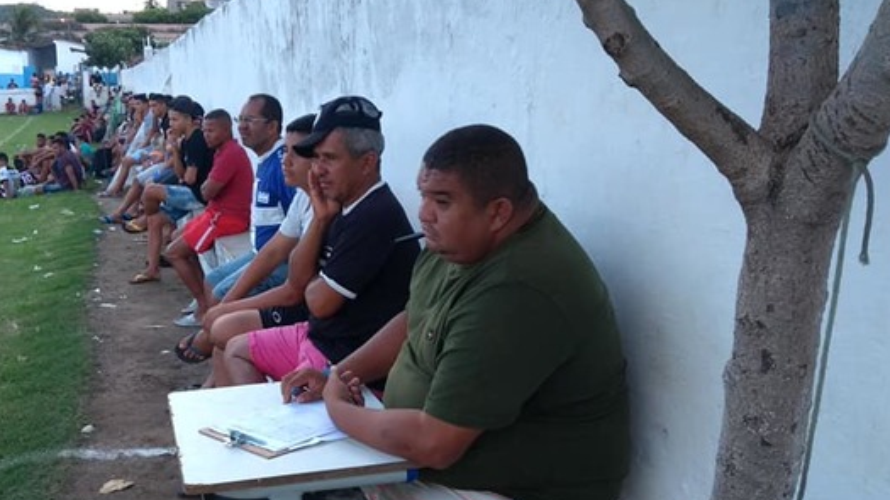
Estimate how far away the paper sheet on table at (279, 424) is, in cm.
260.5
